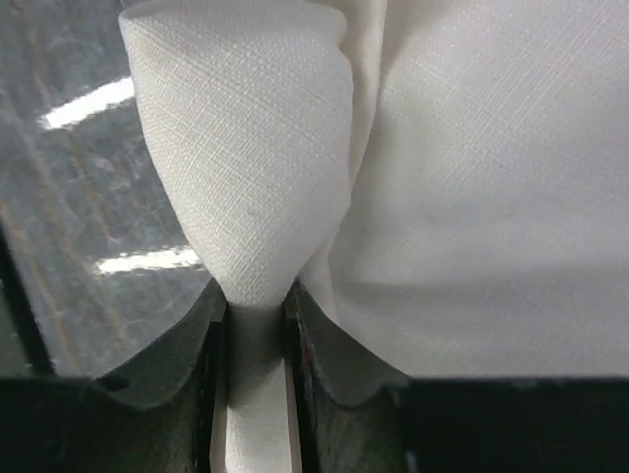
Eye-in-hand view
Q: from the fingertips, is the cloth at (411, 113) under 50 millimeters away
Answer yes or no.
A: No
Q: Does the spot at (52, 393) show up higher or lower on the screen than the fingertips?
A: Lower
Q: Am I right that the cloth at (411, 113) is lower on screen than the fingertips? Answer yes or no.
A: No
